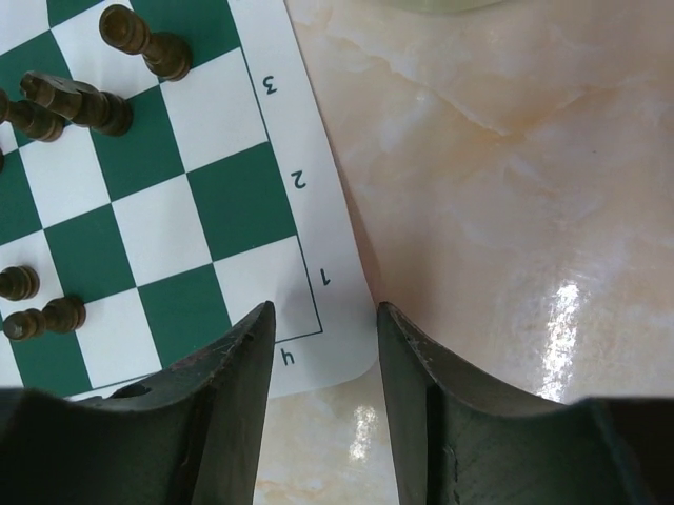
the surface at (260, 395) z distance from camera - 12 cm
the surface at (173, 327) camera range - 17 cm
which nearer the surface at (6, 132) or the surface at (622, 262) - The surface at (622, 262)
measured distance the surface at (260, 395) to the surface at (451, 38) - 13 cm
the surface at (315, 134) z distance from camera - 15 cm
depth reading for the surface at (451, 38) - 14 cm
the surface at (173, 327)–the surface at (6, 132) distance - 12 cm
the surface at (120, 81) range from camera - 17 cm
